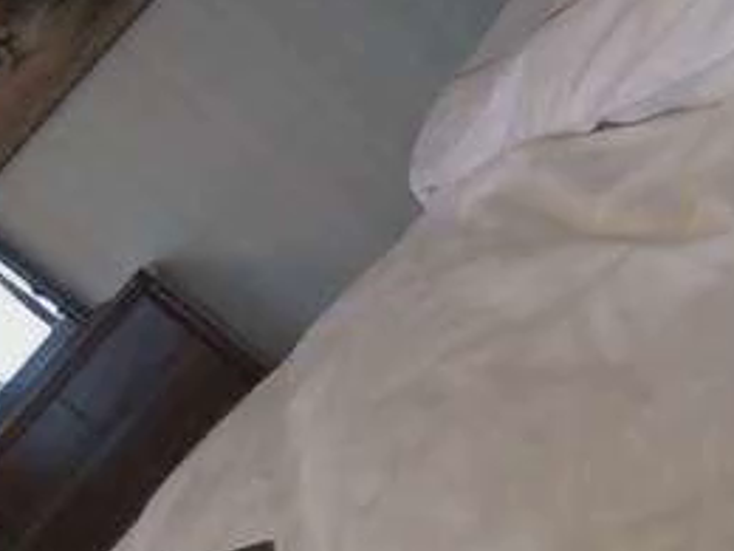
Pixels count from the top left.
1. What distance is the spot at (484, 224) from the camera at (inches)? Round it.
~40 inches
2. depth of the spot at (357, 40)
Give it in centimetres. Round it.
~353 centimetres
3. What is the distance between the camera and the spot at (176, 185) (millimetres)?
~3485 millimetres
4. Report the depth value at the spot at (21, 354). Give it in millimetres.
~3424 millimetres
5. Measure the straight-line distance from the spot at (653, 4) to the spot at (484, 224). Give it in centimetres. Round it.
~33 centimetres
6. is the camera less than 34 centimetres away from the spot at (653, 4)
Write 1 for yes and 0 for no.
0
